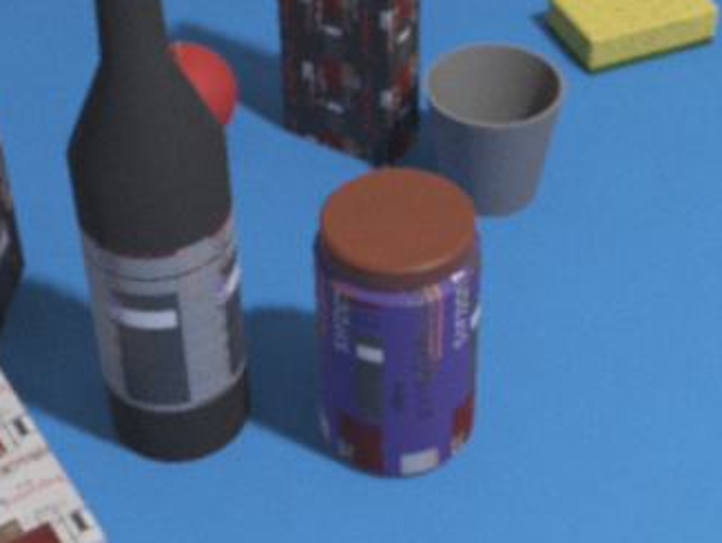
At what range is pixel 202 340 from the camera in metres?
0.79

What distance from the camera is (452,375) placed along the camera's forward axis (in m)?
0.79

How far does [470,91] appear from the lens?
1.00 m

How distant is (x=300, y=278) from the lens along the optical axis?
94.9 centimetres

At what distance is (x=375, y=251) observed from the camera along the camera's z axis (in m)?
0.74

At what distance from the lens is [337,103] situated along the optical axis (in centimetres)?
100.7
